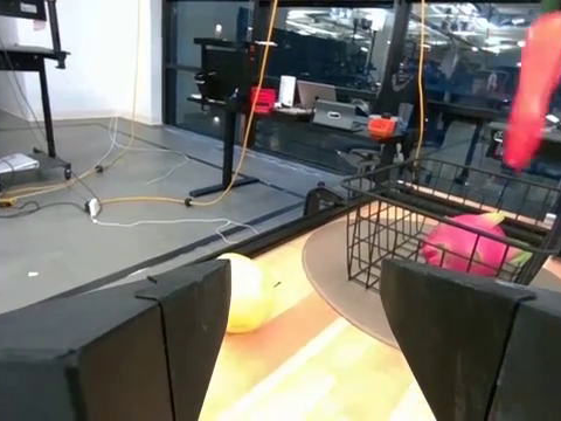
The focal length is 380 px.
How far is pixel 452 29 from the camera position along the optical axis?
3.40 m

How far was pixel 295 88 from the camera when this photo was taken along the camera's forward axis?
2.80 meters

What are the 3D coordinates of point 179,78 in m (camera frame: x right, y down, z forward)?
(-1.322, -1.714, 4.894)

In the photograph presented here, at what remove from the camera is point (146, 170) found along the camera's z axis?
3581 millimetres

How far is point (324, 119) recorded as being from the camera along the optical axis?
7.641ft

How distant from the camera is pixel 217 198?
3207 mm

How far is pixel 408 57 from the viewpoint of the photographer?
3239 mm

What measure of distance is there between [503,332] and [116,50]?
17.442ft

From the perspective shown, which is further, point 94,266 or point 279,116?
point 279,116

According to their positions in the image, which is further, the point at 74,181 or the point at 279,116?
the point at 74,181

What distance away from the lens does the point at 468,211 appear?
2.569 feet

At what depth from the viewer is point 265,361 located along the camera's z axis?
0.37 m

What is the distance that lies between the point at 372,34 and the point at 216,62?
1.83 meters

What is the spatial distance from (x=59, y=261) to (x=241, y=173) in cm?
207.1

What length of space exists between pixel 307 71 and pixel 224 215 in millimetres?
1971

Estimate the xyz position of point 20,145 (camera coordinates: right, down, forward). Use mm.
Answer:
(-2528, -630, 3585)

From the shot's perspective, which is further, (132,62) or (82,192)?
(132,62)

